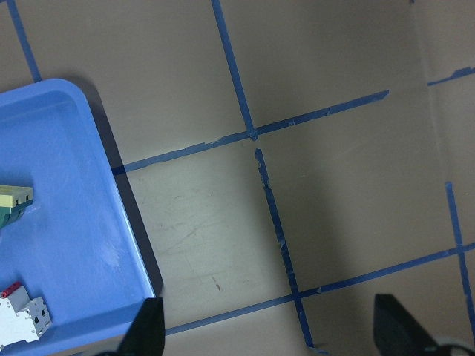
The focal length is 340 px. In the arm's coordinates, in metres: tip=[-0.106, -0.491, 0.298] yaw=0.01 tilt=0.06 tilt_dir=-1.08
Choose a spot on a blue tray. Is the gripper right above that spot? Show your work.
Blue tray: pixel (71, 250)
Going straight down, the gripper lands at: (242, 186)
Offset right in the image ≈ -0.232 m
Offset up in the image ≈ -0.085 m
Image right, in the arm's axes = (cos(yaw), sin(yaw)) = (cos(0.01), sin(0.01)) = (1.000, 0.010)
Image up, in the arm's axes = (-sin(yaw), cos(yaw)) = (-0.010, 1.000)
Move = offset right * image right + offset up * image up = -0.232 * (1.000, 0.010) + (-0.085) * (-0.010, 1.000) = (-0.231, -0.087) m
New position = tip + move = (-0.106, -0.491) + (-0.231, -0.087) = (-0.337, -0.578) m
Distance to move = sqrt((-0.231)^2 + (-0.087)^2) = 0.247 m
Lined up (within 0.02 m)? 0.247 >= 0.02, so no
